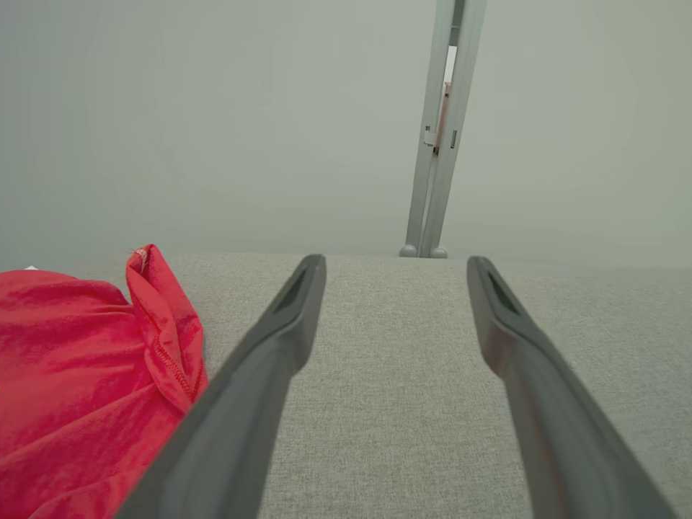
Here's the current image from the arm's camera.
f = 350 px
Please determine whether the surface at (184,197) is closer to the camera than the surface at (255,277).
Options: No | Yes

No

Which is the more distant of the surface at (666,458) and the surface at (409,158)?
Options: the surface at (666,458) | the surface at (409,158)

the surface at (409,158)

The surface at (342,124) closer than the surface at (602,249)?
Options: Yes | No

Yes

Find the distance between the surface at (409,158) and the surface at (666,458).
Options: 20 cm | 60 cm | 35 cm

60 cm

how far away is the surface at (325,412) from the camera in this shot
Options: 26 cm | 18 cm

26 cm

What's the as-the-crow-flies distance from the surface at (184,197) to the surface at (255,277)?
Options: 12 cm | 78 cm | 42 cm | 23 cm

42 cm

